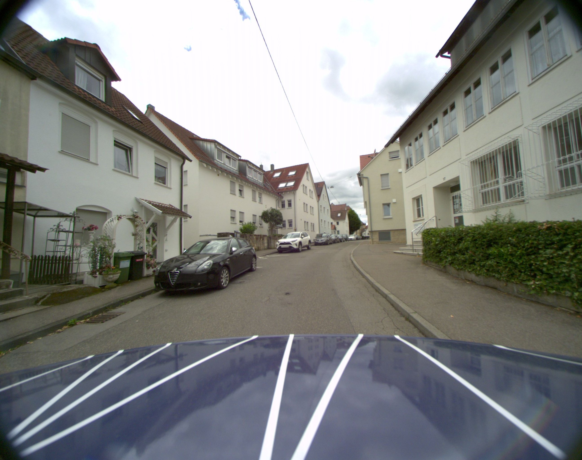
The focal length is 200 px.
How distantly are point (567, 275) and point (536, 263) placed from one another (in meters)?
0.47

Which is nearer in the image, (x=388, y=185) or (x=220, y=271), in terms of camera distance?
(x=220, y=271)

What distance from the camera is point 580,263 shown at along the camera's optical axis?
281 centimetres

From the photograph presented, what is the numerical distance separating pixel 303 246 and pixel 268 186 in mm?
12982

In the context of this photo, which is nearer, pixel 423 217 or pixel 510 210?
pixel 510 210

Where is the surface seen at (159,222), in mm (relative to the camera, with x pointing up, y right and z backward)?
(469, -6438, -9897)

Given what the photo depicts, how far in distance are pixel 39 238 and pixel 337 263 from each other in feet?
34.8

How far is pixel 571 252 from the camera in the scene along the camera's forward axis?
9.68ft

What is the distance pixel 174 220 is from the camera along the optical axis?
9791 mm

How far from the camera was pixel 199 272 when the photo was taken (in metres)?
5.06

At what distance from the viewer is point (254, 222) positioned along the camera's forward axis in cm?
2258

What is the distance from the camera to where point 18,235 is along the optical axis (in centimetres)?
534

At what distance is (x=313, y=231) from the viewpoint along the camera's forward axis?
111ft

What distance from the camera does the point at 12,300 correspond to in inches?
163

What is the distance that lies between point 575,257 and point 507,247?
982 millimetres

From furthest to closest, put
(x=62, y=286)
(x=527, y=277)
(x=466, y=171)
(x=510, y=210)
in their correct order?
1. (x=466, y=171)
2. (x=510, y=210)
3. (x=62, y=286)
4. (x=527, y=277)

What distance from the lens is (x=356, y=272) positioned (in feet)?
25.3

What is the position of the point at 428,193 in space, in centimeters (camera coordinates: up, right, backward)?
(211, 734, -1099)

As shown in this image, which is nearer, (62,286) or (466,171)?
(62,286)

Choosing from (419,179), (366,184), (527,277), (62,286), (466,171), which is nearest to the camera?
(527,277)

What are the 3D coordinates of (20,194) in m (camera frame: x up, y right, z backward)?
(0.99, -7.19, -5.41)

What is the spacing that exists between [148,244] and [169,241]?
295cm

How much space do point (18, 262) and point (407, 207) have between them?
16252 millimetres
